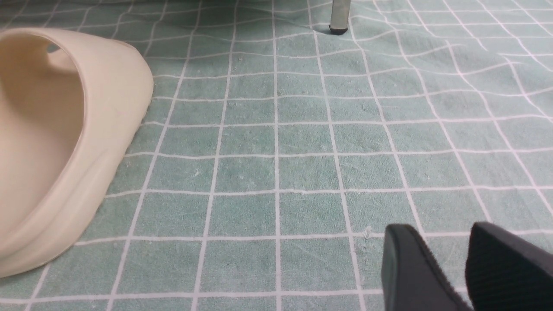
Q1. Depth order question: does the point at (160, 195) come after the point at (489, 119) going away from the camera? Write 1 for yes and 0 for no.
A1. 0

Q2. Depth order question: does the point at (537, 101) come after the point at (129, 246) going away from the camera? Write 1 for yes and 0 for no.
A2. 1

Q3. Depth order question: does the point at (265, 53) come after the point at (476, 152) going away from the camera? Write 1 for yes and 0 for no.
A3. 1

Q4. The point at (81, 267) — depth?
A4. 25.3 cm.

